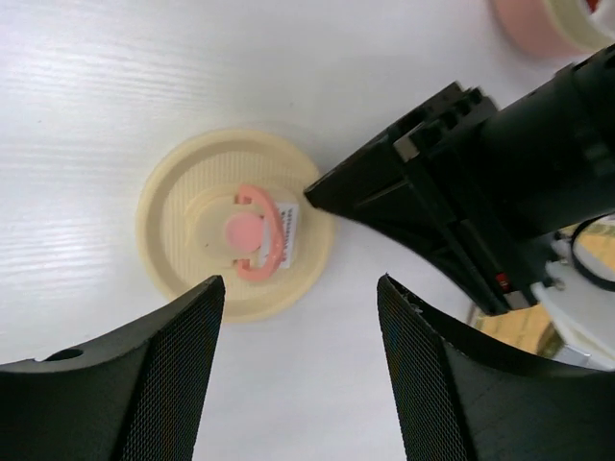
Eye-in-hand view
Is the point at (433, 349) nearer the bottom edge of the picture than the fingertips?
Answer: yes
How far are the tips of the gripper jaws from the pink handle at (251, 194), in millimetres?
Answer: 83 mm
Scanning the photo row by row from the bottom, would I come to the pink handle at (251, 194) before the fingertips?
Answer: no
